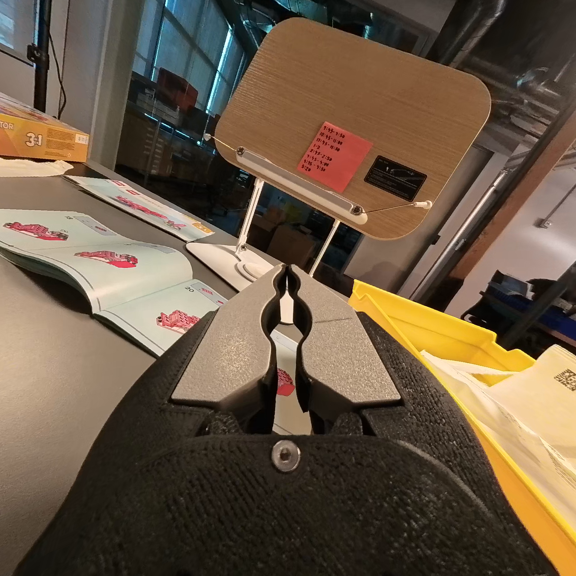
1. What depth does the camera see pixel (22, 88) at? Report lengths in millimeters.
2303 mm.
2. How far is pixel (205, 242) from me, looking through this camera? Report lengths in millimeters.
Roughly 454 mm.
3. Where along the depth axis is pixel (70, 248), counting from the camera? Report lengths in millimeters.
Maybe 239 mm.
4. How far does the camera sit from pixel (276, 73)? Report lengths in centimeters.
It's roughly 36.5 cm from the lens.
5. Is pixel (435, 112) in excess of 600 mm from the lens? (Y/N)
N
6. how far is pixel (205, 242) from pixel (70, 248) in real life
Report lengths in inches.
Around 9.0 in.
